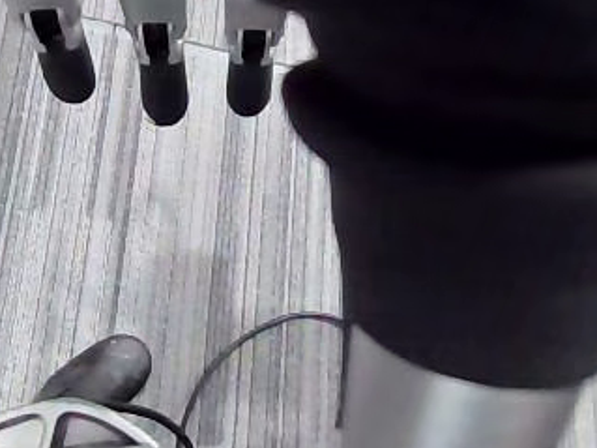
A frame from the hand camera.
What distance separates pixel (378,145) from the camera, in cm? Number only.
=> 5.4
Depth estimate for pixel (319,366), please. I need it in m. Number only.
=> 0.675
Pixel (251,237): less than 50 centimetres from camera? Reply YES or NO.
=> NO
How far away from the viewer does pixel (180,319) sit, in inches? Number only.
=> 24.5
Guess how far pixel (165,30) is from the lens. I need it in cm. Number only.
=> 16.7
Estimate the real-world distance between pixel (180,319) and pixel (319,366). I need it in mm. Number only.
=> 173
